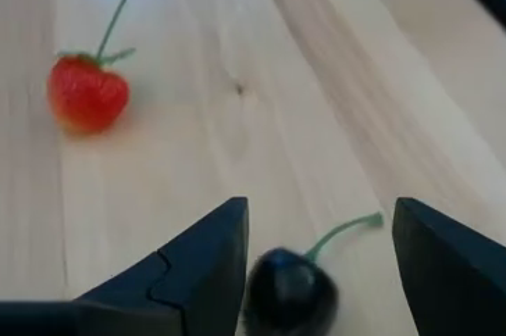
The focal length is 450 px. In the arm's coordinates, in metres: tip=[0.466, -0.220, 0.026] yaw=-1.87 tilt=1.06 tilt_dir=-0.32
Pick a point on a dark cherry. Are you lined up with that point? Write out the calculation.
Dark cherry: at (289, 308)
Where the gripper would land if lowered straight down: (316, 267)
Offset right in the image ≈ -0.009 m
Offset up in the image ≈ -0.018 m
Image right, in the arm's axes = (cos(yaw), sin(yaw)) = (cos(-1.87), sin(-1.87)) = (-0.295, -0.956)
Image up, in the arm's axes = (-sin(yaw), cos(yaw)) = (0.956, -0.295)
Move = offset right · image right + offset up · image up = -0.009 · (-0.295, -0.956) + (-0.018) · (0.956, -0.295) = (-0.015, 0.014) m
Goal = tip + move = (0.466, -0.220) + (-0.015, 0.014) = (0.451, -0.206) m
Length of the move = √((-0.015)² + 0.014²) = 0.021 m
Lined up (within 0.02 m)? 0.021 ≥ 0.02, so no
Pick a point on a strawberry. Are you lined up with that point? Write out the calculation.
Strawberry: at (89, 90)
Where the gripper would land if lowered straight down: (316, 267)
Offset right in the image ≈ -0.076 m
Offset up in the image ≈ 0.055 m
Image right, in the arm's axes = (cos(yaw), sin(yaw)) = (cos(-1.87), sin(-1.87)) = (-0.295, -0.956)
Image up, in the arm's axes = (-sin(yaw), cos(yaw)) = (0.956, -0.295)
Move = offset right · image right + offset up · image up = -0.076 · (-0.295, -0.956) + 0.055 · (0.956, -0.295) = (0.075, 0.056) m
Goal = tip + move = (0.466, -0.220) + (0.075, 0.056) = (0.541, -0.164) m
Length of the move = √(0.075² + 0.056²) = 0.094 m
Lined up (within 0.02 m)? 0.094 ≥ 0.02, so no
